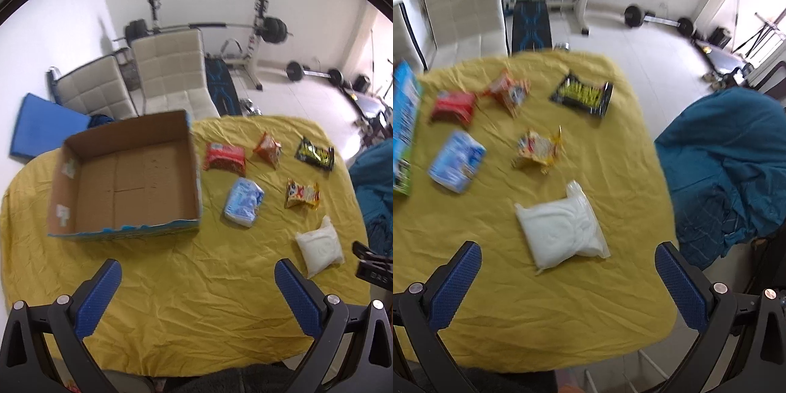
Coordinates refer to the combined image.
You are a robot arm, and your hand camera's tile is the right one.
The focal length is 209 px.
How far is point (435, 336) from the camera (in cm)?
4.7
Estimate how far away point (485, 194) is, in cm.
32.8
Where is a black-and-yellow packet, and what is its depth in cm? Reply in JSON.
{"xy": [582, 95], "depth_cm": 37.9}
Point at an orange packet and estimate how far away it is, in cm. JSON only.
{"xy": [509, 90], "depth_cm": 35.0}
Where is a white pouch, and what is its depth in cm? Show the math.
Pixel: (563, 230)
Endpoints: (527, 242), (596, 217)
Span in the image = sqrt((596 - 527)^2 + (242 - 217)^2) = 73 px
Physical span: about 10.5 cm
Depth = focal length * physical span / span in the image = 209 * 10.5 / 73 = 30.1 cm
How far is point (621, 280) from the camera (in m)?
0.30
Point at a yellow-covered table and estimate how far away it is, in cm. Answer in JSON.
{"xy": [400, 258], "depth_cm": 27.4}
